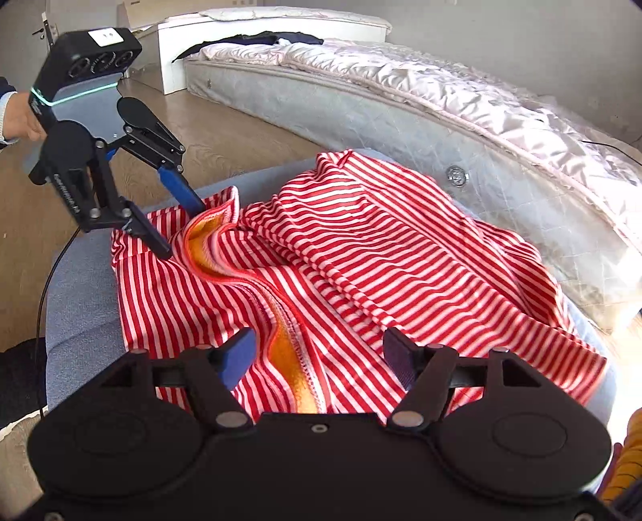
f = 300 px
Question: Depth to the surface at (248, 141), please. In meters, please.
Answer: 0.779

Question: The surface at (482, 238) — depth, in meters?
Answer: 0.297

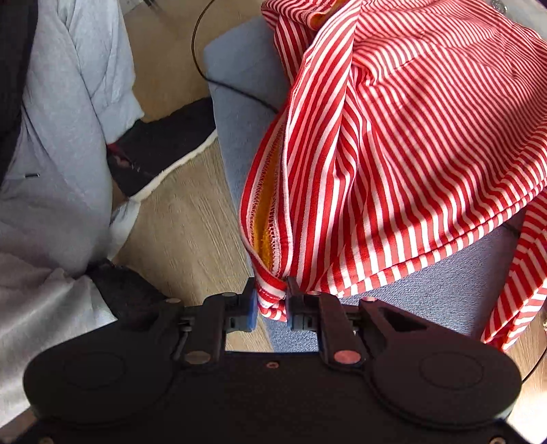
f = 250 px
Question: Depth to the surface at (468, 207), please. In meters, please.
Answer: 0.143

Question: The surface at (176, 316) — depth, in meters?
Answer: 0.076

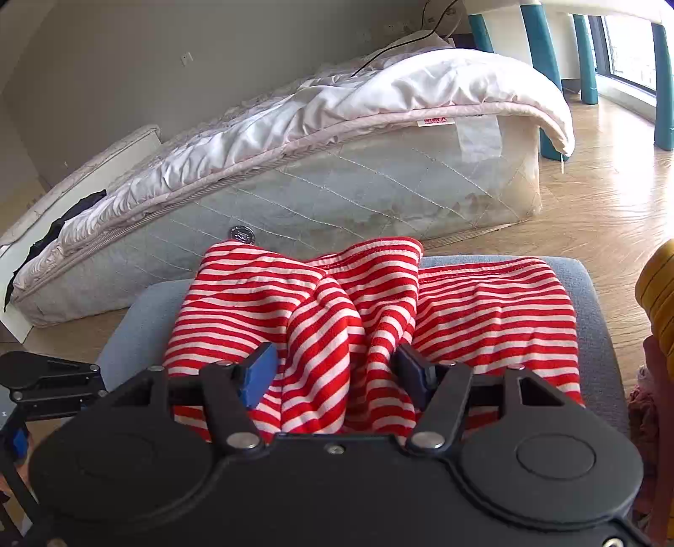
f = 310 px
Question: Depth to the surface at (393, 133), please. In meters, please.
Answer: 0.327

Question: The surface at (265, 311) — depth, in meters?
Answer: 0.153

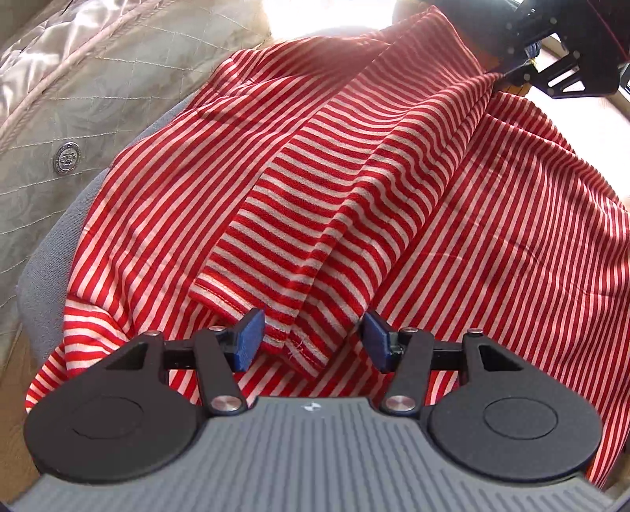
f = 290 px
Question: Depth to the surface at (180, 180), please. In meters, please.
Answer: 0.195

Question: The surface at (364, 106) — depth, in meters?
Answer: 0.216

